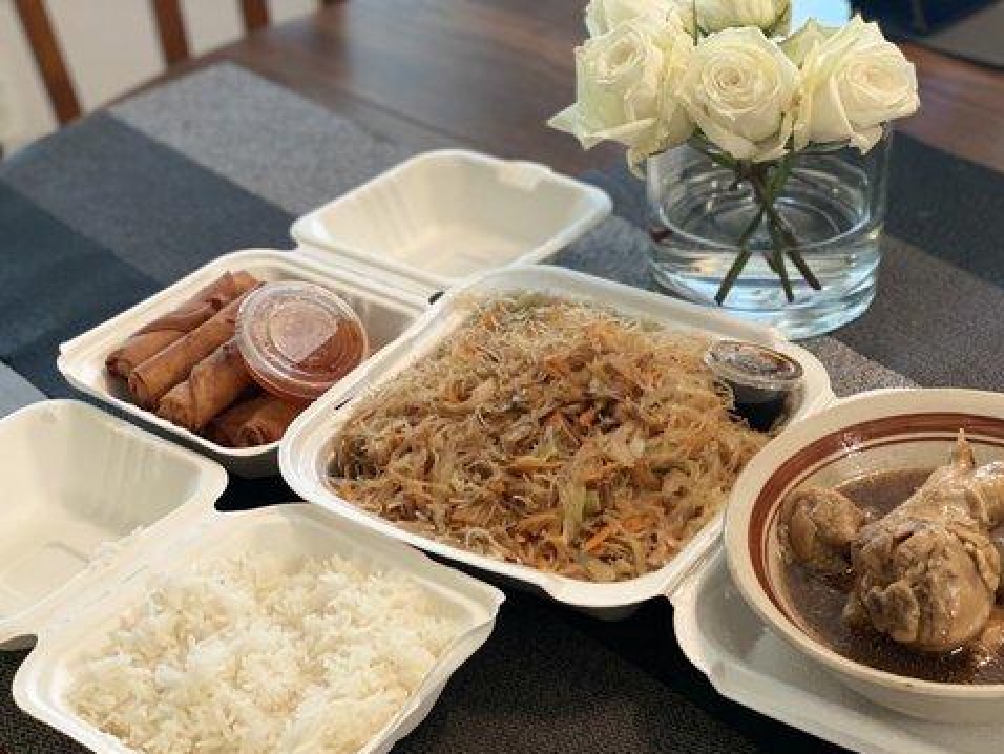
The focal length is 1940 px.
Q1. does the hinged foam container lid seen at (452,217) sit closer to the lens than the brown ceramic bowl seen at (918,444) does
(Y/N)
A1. N

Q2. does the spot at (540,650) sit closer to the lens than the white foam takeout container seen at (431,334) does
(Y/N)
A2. Y

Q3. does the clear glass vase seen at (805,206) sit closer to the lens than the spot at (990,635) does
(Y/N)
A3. N

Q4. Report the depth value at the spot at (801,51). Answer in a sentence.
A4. The spot at (801,51) sits 88.7 centimeters from the camera.

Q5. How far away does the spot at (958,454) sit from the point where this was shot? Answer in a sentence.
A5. The spot at (958,454) is at a depth of 80.0 centimeters.

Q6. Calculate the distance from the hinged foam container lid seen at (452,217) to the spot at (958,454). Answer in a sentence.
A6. The real-world distance between the hinged foam container lid seen at (452,217) and the spot at (958,454) is approximately 41.9 centimeters.

